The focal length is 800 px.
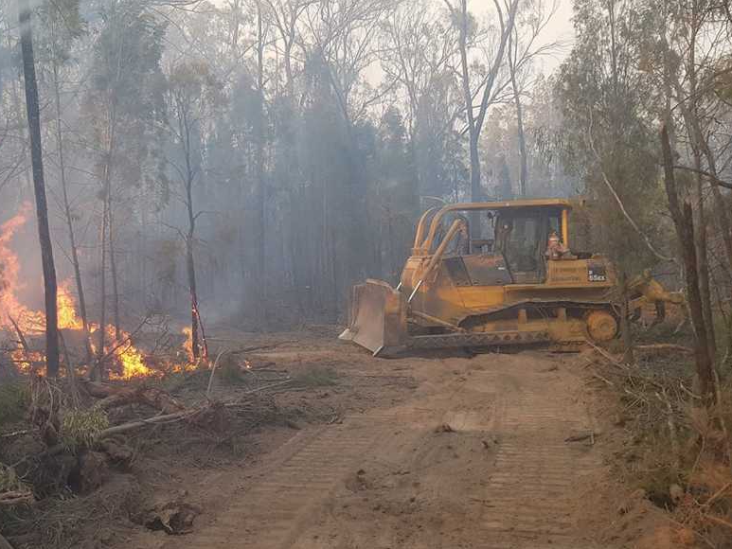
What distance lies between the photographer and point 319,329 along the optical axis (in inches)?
1008

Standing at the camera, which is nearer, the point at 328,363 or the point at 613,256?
the point at 613,256

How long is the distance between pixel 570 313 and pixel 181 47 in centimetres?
3473

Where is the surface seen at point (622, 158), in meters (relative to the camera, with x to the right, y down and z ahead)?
(3.69, -1.67, 12.08)

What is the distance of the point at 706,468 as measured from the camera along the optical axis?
20.4ft

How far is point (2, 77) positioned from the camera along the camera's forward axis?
79.2 feet

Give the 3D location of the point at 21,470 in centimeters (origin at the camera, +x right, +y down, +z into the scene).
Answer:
(-300, 171, 673)

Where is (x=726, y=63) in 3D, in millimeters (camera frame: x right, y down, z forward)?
(3842, -2253, 9073)

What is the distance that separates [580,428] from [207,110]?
32.0 meters

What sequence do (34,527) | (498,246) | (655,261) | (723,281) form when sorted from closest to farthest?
(34,527) → (723,281) → (655,261) → (498,246)

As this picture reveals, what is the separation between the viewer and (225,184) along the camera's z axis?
3892cm

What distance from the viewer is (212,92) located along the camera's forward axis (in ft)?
77.1

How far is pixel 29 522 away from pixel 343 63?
41048 millimetres

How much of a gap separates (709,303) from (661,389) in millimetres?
1115

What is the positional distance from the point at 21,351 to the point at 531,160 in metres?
57.2

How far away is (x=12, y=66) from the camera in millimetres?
23927

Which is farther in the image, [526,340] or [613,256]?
[526,340]

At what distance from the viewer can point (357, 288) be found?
18.9 m

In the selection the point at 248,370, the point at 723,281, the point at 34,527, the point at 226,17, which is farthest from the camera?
the point at 226,17

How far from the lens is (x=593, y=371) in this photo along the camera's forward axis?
1347 cm

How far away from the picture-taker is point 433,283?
1683 centimetres

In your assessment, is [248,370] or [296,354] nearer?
[248,370]

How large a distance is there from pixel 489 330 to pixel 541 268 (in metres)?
1.72
